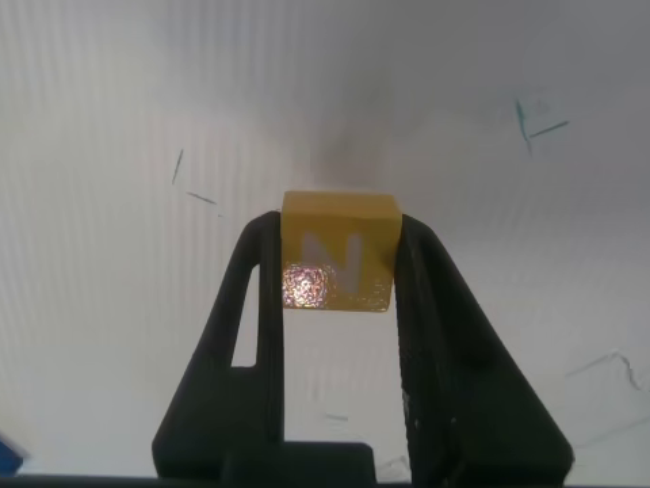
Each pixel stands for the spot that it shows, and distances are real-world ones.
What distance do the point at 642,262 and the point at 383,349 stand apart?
10.1 cm

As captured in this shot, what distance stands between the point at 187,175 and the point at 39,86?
0.171 ft

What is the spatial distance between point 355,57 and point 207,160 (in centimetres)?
5.7

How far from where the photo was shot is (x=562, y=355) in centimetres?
18.8

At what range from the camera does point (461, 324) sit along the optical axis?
0.089 m

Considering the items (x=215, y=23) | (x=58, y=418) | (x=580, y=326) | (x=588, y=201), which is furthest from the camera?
(x=58, y=418)

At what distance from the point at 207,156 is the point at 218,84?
23 mm

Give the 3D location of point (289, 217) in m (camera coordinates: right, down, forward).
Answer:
(-0.009, -0.007, 0.111)

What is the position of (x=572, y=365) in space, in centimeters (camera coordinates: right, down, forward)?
(10.5, 5.1, 19.0)

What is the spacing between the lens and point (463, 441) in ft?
0.218

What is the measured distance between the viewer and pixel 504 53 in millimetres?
133

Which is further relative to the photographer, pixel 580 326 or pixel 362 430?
pixel 362 430

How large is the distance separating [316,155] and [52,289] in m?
0.117

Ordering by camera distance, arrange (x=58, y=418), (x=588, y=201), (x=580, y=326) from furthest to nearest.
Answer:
1. (x=58, y=418)
2. (x=580, y=326)
3. (x=588, y=201)

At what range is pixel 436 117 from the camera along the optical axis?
14.1 centimetres

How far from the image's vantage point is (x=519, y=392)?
7.5 cm

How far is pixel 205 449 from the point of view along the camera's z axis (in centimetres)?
6.5

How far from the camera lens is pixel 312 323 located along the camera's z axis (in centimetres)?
17.7

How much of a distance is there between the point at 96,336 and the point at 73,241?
1.77 inches

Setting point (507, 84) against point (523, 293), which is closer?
point (507, 84)

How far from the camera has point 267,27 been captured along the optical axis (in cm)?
12.7

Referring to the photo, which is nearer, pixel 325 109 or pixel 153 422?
pixel 325 109

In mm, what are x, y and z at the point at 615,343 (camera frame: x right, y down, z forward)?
(119, 41, 185)
